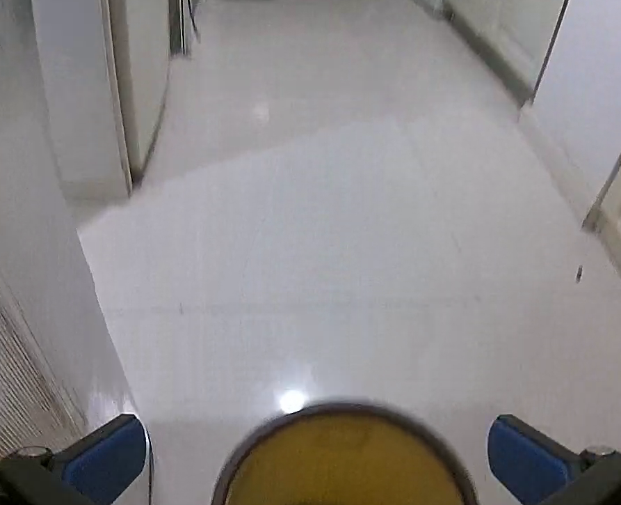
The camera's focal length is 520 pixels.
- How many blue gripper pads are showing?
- Two
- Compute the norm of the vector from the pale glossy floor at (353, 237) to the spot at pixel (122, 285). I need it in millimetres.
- 459 millimetres
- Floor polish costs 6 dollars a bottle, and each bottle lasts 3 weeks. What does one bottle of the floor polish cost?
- 6 dollars
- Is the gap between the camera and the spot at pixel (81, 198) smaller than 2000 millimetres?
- yes
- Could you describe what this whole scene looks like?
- It's an indoor space with a pale, shiny floor running between light-coloured walls and what look like door edges. A round, yellowish-brown object with a dark rim sits at the bottom, between the gripper's two blue-padded fingers. A light reflects brightly off the floor just beside the round object.
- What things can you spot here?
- Floor, walls, round yellowish-brown object, gripper fingers
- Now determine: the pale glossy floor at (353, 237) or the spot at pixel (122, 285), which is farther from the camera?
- the pale glossy floor at (353, 237)
